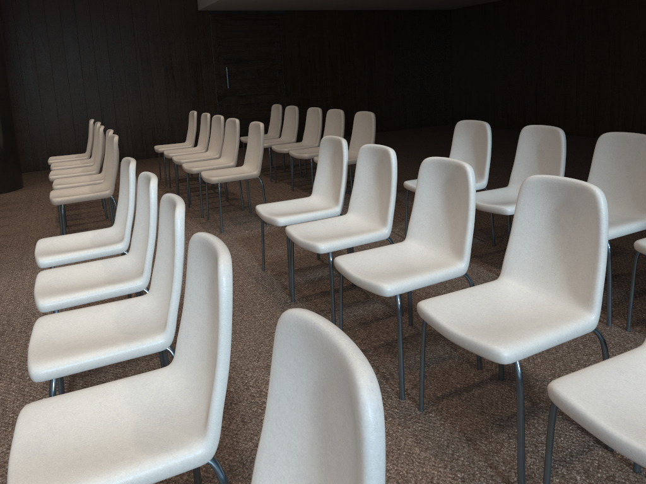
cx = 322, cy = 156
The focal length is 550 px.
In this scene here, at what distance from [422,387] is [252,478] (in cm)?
116

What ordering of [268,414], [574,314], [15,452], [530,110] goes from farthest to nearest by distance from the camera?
[530,110] > [574,314] > [15,452] > [268,414]

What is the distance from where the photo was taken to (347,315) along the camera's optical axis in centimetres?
301

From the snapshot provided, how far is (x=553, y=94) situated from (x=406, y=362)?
8297 millimetres

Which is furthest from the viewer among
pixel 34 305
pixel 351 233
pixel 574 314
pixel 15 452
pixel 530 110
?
pixel 530 110

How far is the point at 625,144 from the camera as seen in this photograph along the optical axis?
3.06m

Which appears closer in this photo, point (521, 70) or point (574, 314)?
point (574, 314)

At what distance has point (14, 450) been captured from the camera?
133cm

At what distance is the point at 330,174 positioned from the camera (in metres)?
3.69

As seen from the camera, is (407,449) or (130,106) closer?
(407,449)

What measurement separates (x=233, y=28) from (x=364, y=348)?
26.6 ft

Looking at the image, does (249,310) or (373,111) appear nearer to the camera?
(249,310)

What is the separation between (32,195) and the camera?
683 cm

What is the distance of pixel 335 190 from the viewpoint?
141 inches

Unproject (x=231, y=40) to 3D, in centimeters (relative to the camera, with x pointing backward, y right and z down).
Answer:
(-985, -163, -207)

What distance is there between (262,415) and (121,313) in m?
0.68

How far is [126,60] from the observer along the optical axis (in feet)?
29.8

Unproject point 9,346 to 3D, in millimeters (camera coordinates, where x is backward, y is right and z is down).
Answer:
(-2862, -1625, 986)

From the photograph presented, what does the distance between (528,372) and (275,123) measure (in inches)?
227

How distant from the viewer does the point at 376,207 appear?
3.10 metres

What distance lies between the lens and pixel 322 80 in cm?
1070

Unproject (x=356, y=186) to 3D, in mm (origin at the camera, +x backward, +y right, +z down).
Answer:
(-3247, 198, 174)

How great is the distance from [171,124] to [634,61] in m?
7.43
